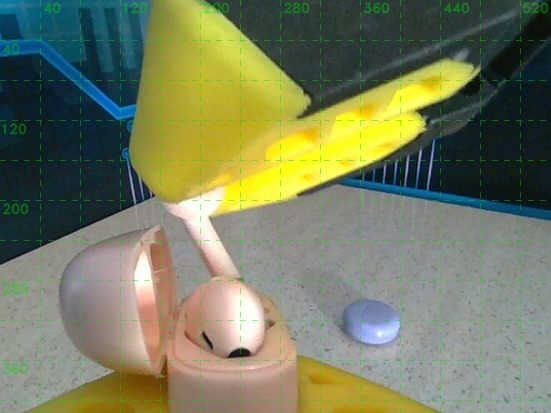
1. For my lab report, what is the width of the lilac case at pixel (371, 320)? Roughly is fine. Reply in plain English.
2 inches wide.
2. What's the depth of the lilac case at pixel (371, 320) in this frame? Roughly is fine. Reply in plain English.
Close to 15 inches.
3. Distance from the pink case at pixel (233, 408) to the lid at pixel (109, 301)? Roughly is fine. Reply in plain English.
I'd say 1 inch.
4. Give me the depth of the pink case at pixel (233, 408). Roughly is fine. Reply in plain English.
About 2 inches.
